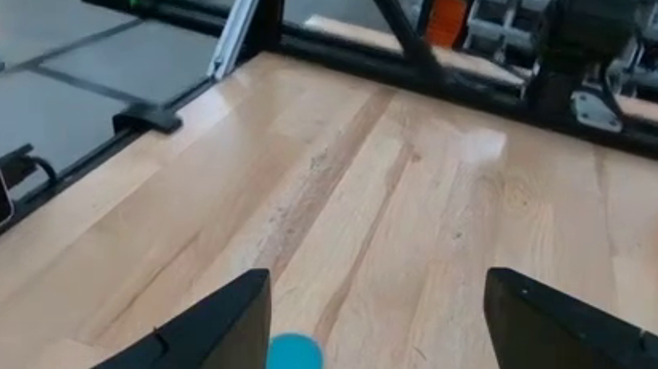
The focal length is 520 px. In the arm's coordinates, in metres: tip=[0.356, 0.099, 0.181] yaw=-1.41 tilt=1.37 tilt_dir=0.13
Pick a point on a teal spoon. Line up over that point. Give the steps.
Teal spoon: pixel (294, 350)
Going straight down, the gripper lands: below the image
Gap right in the image ~ -0.007 m
Gap up in the image ~ 0.125 m
Image right, in the arm's axes = (cos(yaw), sin(yaw)) = (cos(-1.41), sin(-1.41)) = (0.160, -0.987)
Image up, in the arm's axes = (-sin(yaw), cos(yaw)) = (0.987, 0.160)
Move = gap right * image right + gap up * image up = -0.007 * (0.160, -0.987) + 0.125 * (0.987, 0.160) = (0.122, 0.027) m
New position = tip + move = (0.356, 0.099) + (0.122, 0.027) = (0.478, 0.126) m
Distance to move = sqrt(0.122**2 + 0.027**2) = 0.125 m
Lined up before the move (within 0.02 m)? 0.125 >= 0.02, so no
